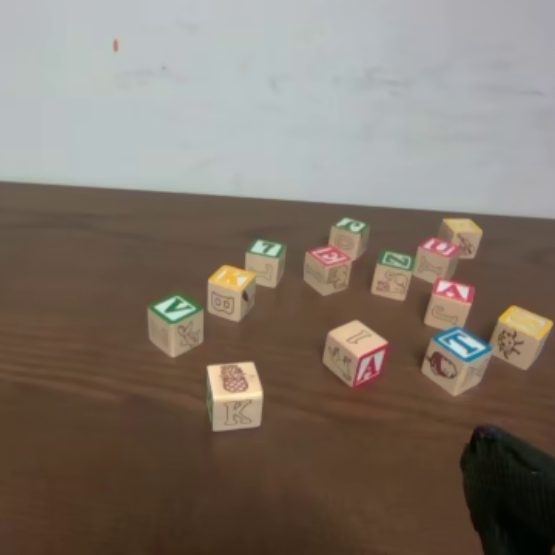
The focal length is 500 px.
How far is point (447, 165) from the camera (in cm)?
57.5
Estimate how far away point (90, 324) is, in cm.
39.7
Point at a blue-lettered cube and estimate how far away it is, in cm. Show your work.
Location: (458, 353)
Opposite edges: (429, 347), (483, 374)
Span in pixels = √((483 − 429)² + (374 − 347)²) = 60 px
Actual span ≈ 4.0 cm
Depth = focal length × actual span / span in pixels = 500 × 4.0 / 60 = 33.3 cm
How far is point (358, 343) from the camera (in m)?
0.336
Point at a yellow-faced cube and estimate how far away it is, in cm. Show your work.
Location: (520, 333)
Opposite edges: (506, 361), (531, 312)
Span in pixels = √((531 − 506)² + (361 − 312)²) = 55 px
Actual span ≈ 4.1 cm
Depth = focal length × actual span / span in pixels = 500 × 4.1 / 55 = 37.3 cm
